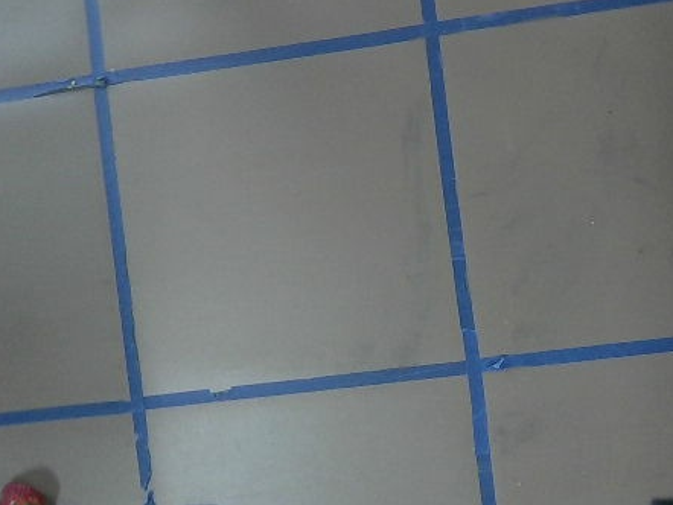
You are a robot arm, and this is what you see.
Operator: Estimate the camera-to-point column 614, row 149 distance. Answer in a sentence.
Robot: Point column 614, row 149 lies at roughly 0.475 meters from the camera.
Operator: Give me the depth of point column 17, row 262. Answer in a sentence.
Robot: Along the camera's viewing axis, point column 17, row 262 is 0.529 meters out.
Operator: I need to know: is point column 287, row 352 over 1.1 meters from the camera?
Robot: no
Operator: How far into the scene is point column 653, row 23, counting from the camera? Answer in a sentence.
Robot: From the lens, point column 653, row 23 is about 0.471 meters away.
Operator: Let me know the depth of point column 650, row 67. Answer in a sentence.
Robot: The camera sees point column 650, row 67 at a depth of 0.472 meters.
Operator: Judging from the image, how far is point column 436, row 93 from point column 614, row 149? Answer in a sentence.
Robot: The straight-line distance between point column 436, row 93 and point column 614, row 149 is 0.128 meters.
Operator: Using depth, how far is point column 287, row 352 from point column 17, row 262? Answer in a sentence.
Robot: The distance from point column 287, row 352 to point column 17, row 262 is 0.208 meters.
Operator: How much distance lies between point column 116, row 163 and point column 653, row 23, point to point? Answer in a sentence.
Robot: Measured point to point, point column 116, row 163 and point column 653, row 23 are 0.387 meters apart.
